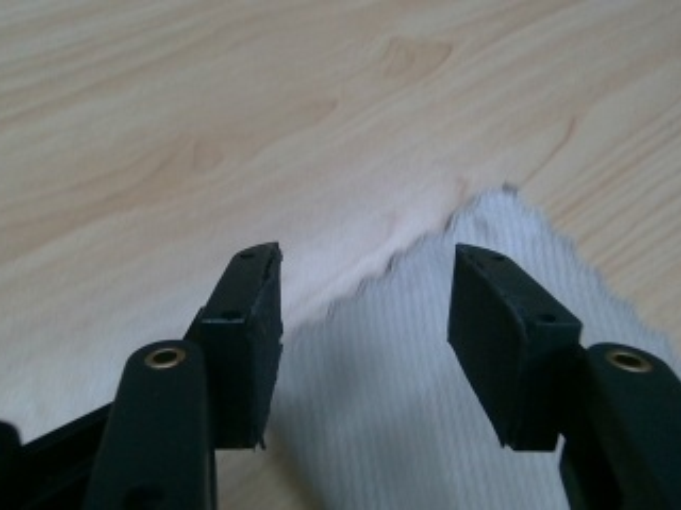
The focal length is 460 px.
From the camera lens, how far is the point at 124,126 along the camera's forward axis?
176mm

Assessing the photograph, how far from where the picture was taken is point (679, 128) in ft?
0.677

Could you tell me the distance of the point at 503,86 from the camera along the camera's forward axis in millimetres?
208

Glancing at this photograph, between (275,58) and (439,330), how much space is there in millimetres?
136

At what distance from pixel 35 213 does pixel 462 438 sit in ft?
0.517

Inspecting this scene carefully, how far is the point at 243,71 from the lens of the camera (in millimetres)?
196

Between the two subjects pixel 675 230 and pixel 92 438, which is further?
pixel 675 230

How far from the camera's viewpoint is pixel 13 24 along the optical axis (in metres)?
0.195

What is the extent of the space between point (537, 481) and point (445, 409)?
3.1cm

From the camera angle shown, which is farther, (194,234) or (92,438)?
(194,234)

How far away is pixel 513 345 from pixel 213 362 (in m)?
0.049

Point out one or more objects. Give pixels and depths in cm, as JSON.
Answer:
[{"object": "cloth", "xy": [381, 415], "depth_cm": 13.6}]

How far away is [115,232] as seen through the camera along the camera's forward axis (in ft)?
0.506

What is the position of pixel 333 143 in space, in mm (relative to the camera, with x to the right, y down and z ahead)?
(-3, -44, 182)

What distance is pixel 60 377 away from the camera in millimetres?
131

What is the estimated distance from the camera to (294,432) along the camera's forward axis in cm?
13.1

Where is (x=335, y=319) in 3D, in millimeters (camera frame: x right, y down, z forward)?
(-2, 21, 149)
